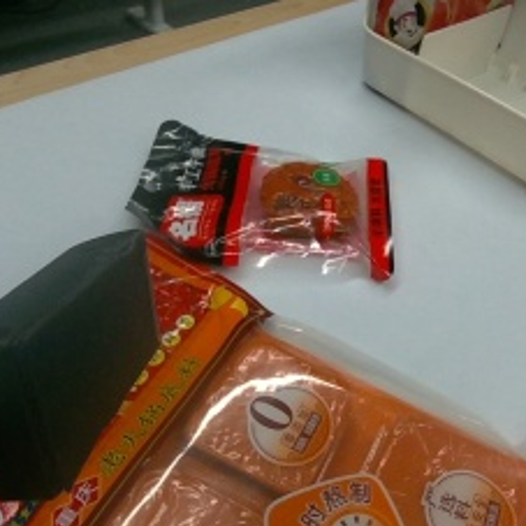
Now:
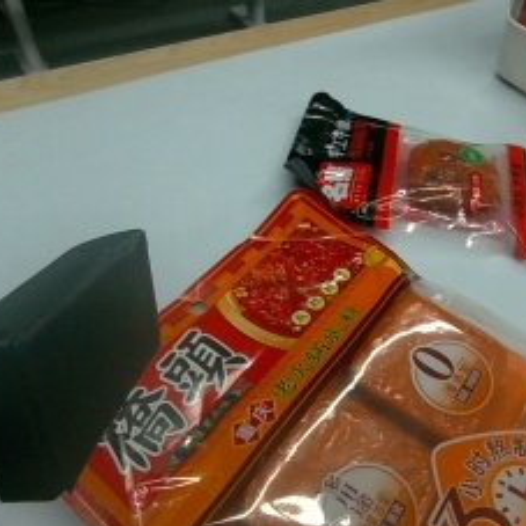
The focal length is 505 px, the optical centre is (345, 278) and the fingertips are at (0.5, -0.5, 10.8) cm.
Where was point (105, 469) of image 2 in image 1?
out of view
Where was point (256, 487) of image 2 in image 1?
out of view
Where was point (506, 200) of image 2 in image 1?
[362, 220]
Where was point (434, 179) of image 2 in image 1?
[285, 207]
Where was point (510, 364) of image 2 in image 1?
[354, 402]
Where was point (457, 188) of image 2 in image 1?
[308, 215]
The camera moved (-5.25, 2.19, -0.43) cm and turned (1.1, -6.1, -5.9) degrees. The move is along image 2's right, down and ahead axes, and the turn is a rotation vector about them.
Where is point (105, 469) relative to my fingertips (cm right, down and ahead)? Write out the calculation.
Same point in image 1: out of view, so can't triangulate
Depth ≈ 18.4 cm
Right of the camera = (x - centre x) × depth / focal length = (105 - 345) × 18.4 / 505 = -8.7 cm
Down from the camera = (y - centre y) × depth / focal length = (469 - 278) × 18.4 / 505 = 7.0 cm
Offset = (right, down, depth) - fingertips = (-8.7, 7.0, 18.4) - (0.5, -0.5, 10.8) = (-9.2, 7.5, 7.6) cm
Would closing now pinch that exact spot? no
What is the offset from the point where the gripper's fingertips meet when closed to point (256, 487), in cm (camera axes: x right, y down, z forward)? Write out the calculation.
Same point in image 1: out of view, so can't triangulate
Depth ≈ 18.0 cm
Right of the camera = (x - centre x) × depth / focal length = (256 - 345) × 18.0 / 505 = -3.2 cm
Down from the camera = (y - centre y) × depth / focal length = (487 - 278) × 18.0 / 505 = 7.4 cm
Offset = (right, down, depth) - fingertips = (-3.2, 7.4, 18.0) - (0.5, -0.5, 10.8) = (-3.7, 7.9, 7.2) cm
Would closing now pinch that exact spot? no
